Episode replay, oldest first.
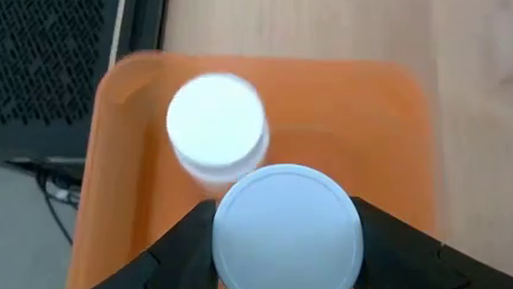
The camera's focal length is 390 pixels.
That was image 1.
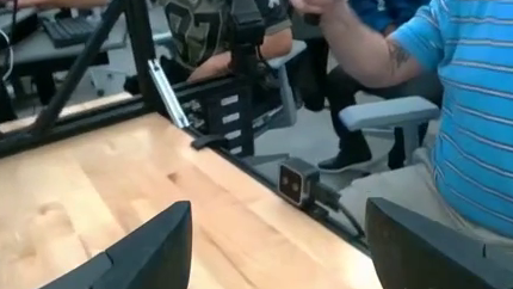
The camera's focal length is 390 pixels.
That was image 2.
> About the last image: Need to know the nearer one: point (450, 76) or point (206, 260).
point (206, 260)
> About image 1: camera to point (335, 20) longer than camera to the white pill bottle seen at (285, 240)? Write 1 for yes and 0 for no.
1
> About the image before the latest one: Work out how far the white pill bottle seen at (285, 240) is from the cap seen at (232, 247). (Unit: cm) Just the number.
1.3
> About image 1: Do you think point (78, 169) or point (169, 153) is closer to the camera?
point (169, 153)
